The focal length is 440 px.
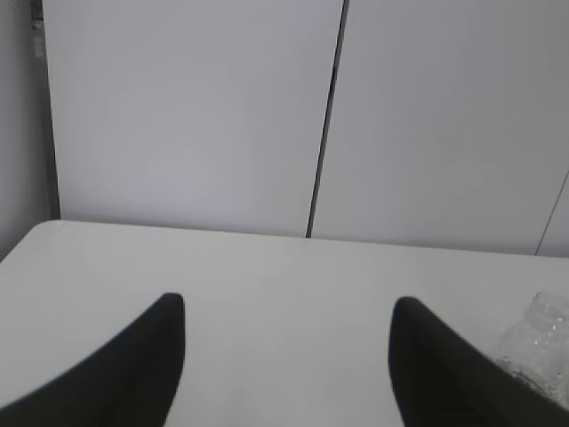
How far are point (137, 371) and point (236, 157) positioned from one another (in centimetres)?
56.8

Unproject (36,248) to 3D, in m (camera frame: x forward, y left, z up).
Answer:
(0.590, 0.332, -0.066)

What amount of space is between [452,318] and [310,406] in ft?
0.751

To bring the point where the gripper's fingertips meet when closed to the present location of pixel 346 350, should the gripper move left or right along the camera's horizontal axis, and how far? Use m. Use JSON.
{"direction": "right", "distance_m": 0.064}

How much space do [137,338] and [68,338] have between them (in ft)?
1.383

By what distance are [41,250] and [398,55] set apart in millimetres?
543

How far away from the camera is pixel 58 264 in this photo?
56.2cm

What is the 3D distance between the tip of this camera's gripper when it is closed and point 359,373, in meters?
0.360

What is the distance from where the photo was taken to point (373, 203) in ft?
2.252

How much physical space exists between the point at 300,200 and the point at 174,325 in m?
0.575

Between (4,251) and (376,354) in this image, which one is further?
(4,251)

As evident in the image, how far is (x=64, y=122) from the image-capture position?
0.611 m

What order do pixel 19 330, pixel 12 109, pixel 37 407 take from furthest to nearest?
pixel 12 109 → pixel 19 330 → pixel 37 407

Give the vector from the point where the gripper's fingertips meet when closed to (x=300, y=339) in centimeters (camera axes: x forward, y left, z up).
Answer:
(35.8, -1.6, -12.1)

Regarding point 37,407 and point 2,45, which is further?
point 2,45

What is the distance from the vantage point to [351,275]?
23.65 inches

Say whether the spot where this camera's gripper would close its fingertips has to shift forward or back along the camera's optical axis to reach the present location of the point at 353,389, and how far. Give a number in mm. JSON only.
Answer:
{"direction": "forward", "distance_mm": 304}

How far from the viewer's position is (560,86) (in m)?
0.617

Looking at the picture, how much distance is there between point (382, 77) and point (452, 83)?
0.324 feet

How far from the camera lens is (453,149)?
0.652 metres

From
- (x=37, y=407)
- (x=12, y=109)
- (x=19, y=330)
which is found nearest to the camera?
(x=37, y=407)

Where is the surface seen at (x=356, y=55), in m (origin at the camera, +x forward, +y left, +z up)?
(0.586, -0.095, 0.191)

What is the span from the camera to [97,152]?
0.632m

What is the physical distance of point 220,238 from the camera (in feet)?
2.154

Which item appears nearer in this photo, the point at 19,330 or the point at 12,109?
the point at 19,330

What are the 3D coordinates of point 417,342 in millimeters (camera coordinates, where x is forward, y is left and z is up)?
(99, -30, -33)

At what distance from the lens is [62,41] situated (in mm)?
560
